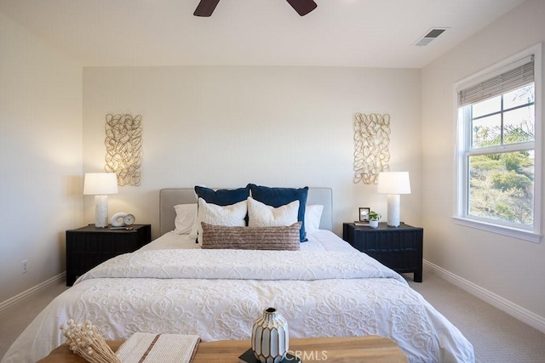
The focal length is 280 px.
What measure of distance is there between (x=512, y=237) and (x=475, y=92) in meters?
1.50

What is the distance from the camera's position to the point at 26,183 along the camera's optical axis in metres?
2.84

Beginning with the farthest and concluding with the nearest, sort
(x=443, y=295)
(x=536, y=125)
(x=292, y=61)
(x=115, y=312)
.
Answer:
(x=292, y=61) > (x=443, y=295) > (x=536, y=125) > (x=115, y=312)

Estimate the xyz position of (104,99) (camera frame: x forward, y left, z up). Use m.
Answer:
(3.58, 2.18, 1.06)

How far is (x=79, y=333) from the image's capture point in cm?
108

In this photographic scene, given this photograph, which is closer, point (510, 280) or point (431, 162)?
point (510, 280)

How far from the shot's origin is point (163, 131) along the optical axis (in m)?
3.58

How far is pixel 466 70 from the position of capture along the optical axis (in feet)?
9.81

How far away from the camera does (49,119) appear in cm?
311

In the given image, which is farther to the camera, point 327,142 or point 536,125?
point 327,142

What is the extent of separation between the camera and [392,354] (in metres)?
1.17

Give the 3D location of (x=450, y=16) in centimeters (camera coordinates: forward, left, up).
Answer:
(254, -164, 152)

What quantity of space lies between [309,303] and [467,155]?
2753 millimetres

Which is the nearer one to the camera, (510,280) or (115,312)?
(115,312)

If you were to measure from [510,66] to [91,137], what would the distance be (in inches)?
183

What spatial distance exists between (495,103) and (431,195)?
1.26m

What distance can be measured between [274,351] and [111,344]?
813 millimetres

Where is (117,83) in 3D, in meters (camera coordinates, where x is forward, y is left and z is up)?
(3.58, 2.02, 1.27)

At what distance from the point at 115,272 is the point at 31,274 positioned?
6.55 feet

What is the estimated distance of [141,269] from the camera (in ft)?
5.61

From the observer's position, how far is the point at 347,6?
7.80ft

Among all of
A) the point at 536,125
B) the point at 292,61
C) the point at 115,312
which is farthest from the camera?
the point at 292,61

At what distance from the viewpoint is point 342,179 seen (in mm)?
3639
